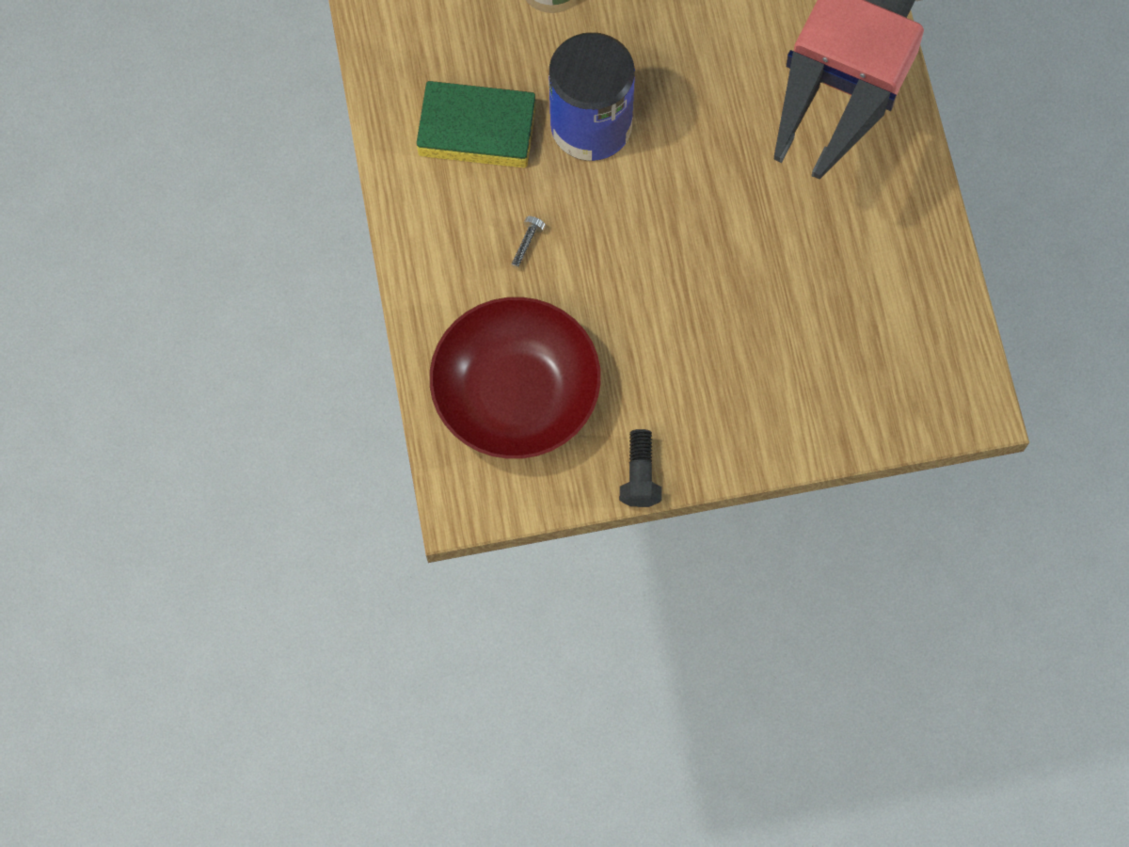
Prompt: Report the point-to-point distance between the bowl @ (515,377) and the bolt @ (640,472). Answer in centimetres.
Response: 14 centimetres

Prompt: I'd like the distance from the camera to the spot at (446,626). Answer in centimetres.
Response: 252 centimetres

Prompt: The sponge @ (476,124) — depth in centimetres?
Response: 183 centimetres

Prompt: Need to know how much deeper the spot at (1038,681) is than the bolt @ (640,472). Answer in centimetres.
Response: 77 centimetres

Prompt: I want to know how far the spot at (603,541) is from the camera. Answer in centimetres.
Response: 256 centimetres

